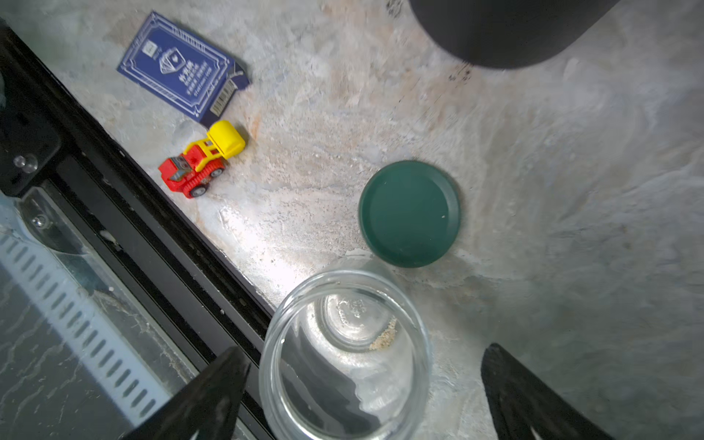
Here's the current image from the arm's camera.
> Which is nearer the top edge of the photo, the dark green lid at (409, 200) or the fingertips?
the dark green lid at (409, 200)
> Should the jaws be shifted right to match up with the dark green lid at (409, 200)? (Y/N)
Y
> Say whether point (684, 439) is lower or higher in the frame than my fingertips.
lower
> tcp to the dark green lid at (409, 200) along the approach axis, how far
roughly 4.8 inches
